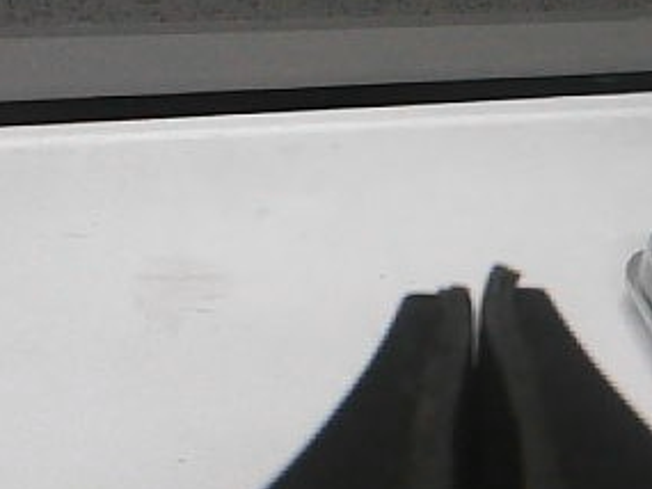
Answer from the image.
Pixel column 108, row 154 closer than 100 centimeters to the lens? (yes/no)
Yes.
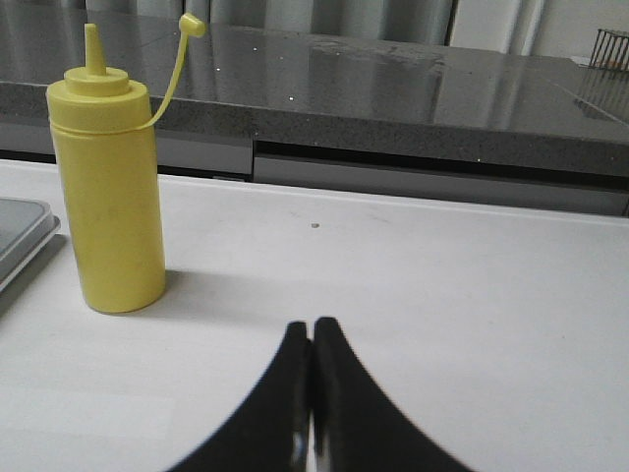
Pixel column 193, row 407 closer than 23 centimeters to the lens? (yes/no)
No.
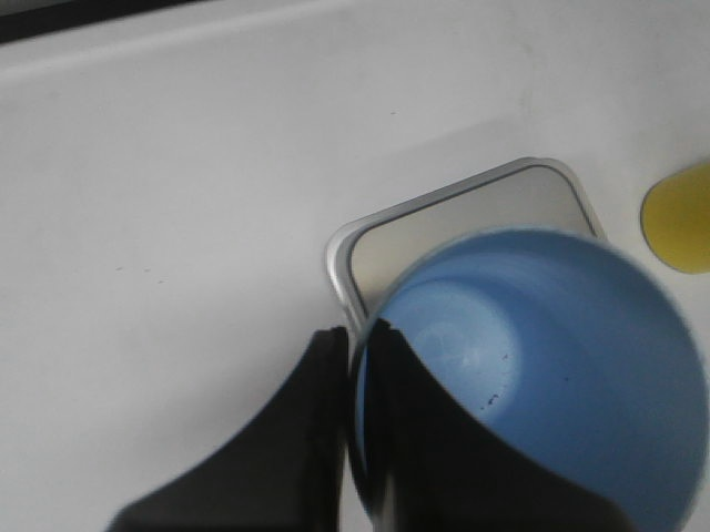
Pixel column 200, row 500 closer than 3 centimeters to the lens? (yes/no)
No.
